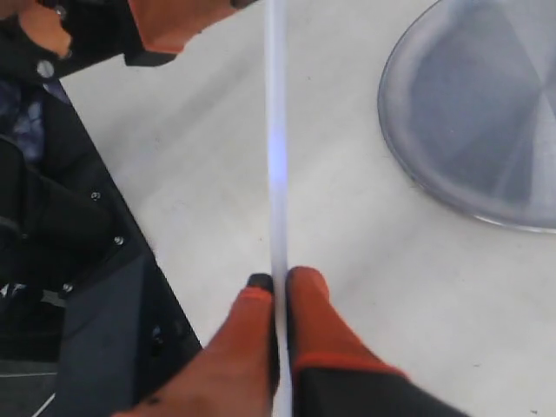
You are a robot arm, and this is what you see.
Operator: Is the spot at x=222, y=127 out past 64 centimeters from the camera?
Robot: No
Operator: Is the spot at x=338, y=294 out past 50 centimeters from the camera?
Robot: No
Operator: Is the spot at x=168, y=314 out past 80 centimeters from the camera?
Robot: No
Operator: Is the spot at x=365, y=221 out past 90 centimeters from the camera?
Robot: No
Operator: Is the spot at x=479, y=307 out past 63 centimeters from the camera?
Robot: No
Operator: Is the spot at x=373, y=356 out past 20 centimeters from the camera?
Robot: No
